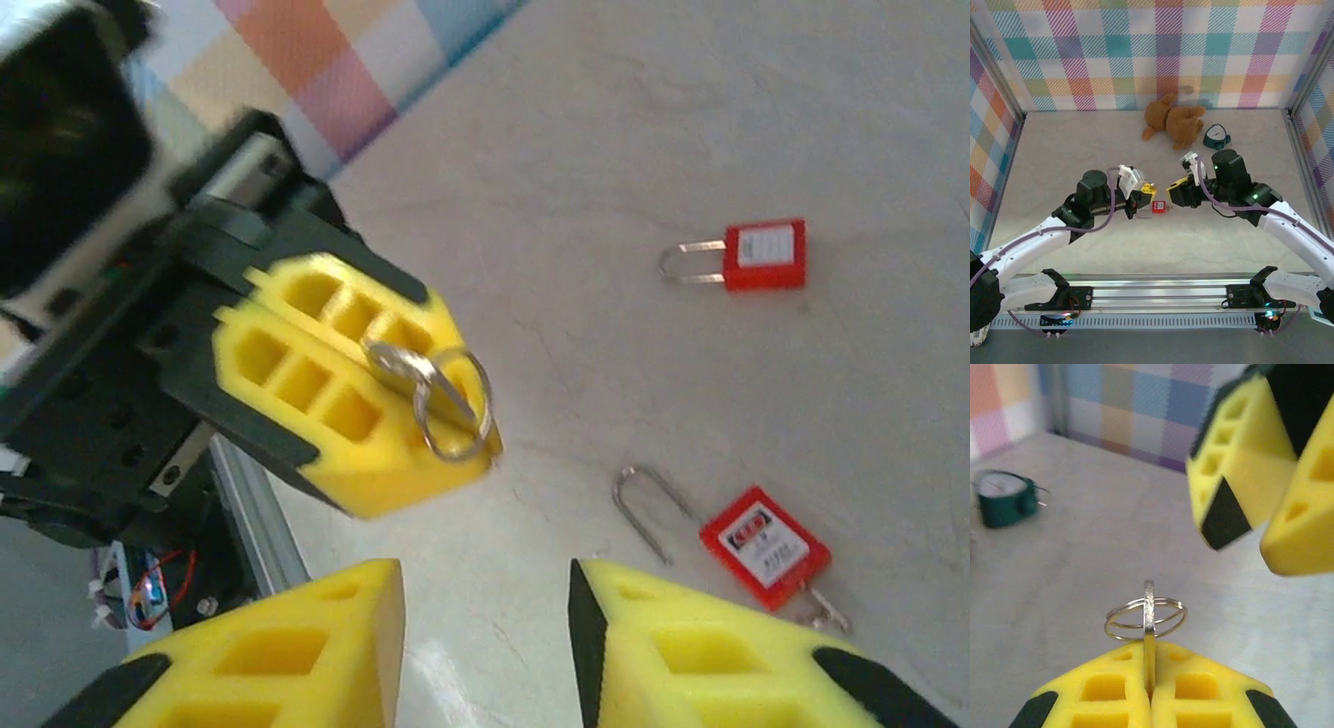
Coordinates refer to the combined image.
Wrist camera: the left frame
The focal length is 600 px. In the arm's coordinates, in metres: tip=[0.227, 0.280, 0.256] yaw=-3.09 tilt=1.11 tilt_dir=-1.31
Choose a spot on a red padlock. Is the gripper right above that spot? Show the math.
Red padlock: at (763, 539)
Going straight down, the gripper lands at: (695, 709)
Gap right in the image ≈ 0.047 m
Gap up in the image ≈ 0.067 m
Image right, in the arm's axes = (cos(yaw), sin(yaw)) = (cos(-3.09), sin(-3.09)) = (-0.999, -0.052)
Image up, in the arm's axes = (-sin(yaw), cos(yaw)) = (0.052, -0.999)
Move = gap right × image right + gap up × image up = 0.047 × (-0.999, -0.052) + 0.067 × (0.052, -0.999) = (-0.043, -0.069) m
New position = tip + move = (0.227, 0.280) + (-0.043, -0.069) = (0.184, 0.211) m
Distance to move = √((-0.043)² + (-0.069)²) = 0.081 m
Lined up (within 0.02 m)? 0.081 ≥ 0.02, so no
